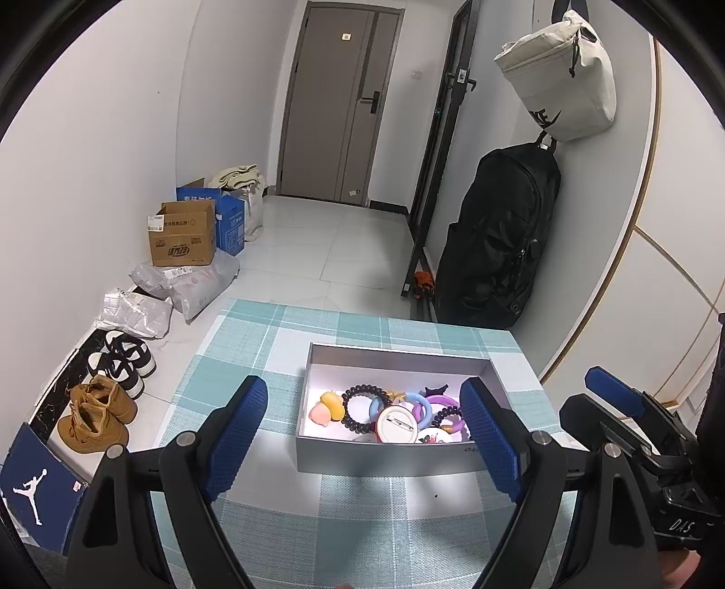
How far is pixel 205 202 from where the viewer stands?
0.924 meters

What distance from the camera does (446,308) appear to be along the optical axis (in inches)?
25.36

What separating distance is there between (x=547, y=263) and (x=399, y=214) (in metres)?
2.099

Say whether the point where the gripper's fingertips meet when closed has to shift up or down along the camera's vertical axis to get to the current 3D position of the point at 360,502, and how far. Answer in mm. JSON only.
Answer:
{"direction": "down", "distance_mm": 119}

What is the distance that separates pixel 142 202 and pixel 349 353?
3.574 ft

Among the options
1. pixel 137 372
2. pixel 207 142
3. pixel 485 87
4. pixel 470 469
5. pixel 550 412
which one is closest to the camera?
pixel 470 469

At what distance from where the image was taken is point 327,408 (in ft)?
0.779

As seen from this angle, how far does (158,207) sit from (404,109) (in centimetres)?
200.1

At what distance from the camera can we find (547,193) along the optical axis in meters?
0.418

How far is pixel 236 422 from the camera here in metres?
0.078

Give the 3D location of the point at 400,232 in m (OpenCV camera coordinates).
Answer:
(0.290, -0.577, 2.025)

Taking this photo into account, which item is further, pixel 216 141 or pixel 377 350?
pixel 216 141

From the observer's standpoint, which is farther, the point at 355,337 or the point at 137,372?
the point at 137,372

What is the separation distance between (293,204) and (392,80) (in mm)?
1387

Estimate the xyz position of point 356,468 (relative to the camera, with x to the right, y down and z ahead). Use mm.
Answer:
(-4, 123, 191)

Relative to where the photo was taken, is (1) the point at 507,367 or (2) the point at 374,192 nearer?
(1) the point at 507,367

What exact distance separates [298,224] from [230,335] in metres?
1.641

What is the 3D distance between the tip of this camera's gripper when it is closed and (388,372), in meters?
0.138

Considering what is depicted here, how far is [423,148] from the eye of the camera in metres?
2.072

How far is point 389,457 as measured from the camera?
181 mm

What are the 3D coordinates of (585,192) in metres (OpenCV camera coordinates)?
(0.418, -0.219, 0.362)

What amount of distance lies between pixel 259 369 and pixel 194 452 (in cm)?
22.9

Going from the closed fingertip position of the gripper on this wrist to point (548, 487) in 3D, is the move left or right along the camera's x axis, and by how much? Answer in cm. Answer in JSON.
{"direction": "right", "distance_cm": 4.7}

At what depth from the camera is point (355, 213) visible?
2.217m

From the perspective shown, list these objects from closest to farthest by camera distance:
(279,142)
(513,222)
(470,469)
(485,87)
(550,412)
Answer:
(470,469), (550,412), (513,222), (485,87), (279,142)

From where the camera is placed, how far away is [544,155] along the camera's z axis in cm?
41.9

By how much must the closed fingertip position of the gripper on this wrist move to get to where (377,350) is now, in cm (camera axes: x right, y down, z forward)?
(1.4, 0.3, 11.8)
